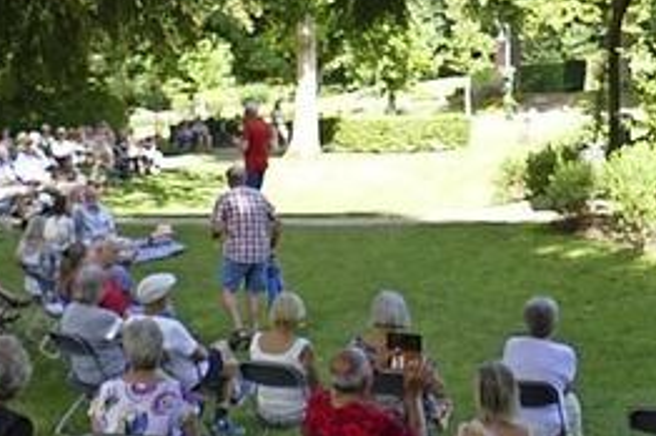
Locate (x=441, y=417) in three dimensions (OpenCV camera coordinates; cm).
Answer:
(59, 103, 695)

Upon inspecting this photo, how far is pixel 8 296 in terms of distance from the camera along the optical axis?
1238 cm

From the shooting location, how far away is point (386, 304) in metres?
7.39

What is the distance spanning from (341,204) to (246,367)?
1545 cm

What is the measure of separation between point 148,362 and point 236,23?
745 centimetres

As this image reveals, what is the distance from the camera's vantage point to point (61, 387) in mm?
10037

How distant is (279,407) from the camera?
739 centimetres

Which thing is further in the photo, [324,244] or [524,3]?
[524,3]

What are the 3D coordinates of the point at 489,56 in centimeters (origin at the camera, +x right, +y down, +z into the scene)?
(577, -573, 4872)

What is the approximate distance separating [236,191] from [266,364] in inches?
173

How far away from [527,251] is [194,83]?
23853mm

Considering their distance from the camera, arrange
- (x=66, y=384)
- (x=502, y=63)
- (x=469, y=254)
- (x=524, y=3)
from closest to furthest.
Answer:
1. (x=66, y=384)
2. (x=469, y=254)
3. (x=524, y=3)
4. (x=502, y=63)

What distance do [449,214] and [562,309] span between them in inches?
331

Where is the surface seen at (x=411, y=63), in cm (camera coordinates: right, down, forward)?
(216, -391, 3502)

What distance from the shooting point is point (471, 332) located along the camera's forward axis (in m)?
11.3

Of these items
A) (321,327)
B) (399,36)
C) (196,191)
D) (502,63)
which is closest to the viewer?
(399,36)

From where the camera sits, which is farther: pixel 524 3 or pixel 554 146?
pixel 524 3

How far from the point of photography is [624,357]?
10092mm

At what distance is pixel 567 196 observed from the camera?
17109mm

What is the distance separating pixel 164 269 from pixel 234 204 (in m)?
4.67

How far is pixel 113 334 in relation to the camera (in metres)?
8.47

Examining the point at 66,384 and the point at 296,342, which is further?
the point at 66,384

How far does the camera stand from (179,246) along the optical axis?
56.3 ft
